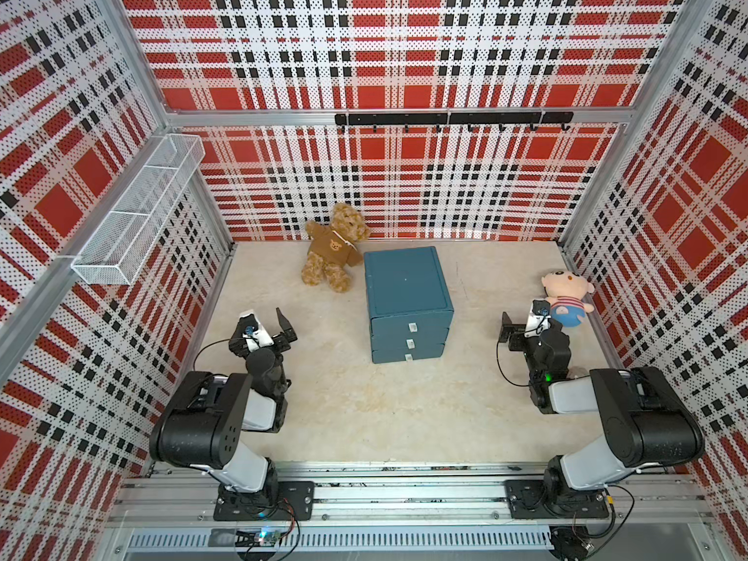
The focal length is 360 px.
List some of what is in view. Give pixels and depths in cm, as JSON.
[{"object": "green circuit board", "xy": [266, 538], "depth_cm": 70.1}]
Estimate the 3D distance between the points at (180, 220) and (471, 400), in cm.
93.3
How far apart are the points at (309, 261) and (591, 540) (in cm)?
92.9
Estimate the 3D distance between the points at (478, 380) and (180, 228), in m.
0.91
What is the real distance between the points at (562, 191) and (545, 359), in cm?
63.7
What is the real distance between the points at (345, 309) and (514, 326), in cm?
47.8
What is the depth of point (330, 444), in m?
0.83
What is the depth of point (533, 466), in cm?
81.5
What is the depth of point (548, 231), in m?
1.25
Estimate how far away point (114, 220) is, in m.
0.71
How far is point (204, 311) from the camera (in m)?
1.12
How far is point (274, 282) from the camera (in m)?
1.14
